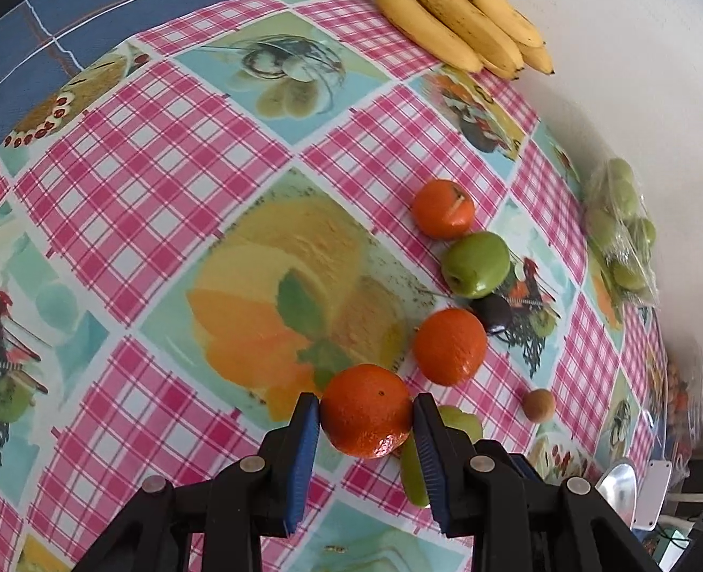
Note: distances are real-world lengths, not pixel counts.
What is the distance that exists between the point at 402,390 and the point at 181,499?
8.6cm

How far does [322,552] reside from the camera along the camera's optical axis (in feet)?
0.416

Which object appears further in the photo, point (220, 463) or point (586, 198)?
point (586, 198)

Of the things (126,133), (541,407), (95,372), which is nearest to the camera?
(95,372)

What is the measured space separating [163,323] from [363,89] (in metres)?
0.200

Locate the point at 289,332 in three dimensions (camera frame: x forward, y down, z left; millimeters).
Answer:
(152, 22, 29)

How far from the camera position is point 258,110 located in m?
0.173

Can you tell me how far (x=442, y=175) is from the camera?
22.0 centimetres

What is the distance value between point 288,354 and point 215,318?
0.126 feet

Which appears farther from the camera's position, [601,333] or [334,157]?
[601,333]

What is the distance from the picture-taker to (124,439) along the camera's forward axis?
4.24 inches

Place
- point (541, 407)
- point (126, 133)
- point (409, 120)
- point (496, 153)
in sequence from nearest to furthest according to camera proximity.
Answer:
point (126, 133) → point (541, 407) → point (409, 120) → point (496, 153)

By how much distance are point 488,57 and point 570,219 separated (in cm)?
19.3

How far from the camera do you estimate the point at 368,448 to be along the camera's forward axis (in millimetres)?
110

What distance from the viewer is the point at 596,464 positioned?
23.7cm

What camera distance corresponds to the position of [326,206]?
175 millimetres

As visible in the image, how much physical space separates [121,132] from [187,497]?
182 mm

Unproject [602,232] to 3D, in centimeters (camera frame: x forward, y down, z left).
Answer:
(28.0, -6.6, -27.2)

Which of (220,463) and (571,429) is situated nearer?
(220,463)

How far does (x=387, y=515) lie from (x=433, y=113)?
0.281m

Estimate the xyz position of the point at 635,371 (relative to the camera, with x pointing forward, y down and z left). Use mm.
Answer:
(303, 101, -375)

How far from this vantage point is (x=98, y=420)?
0.343ft

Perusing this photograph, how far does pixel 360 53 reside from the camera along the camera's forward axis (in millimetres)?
222
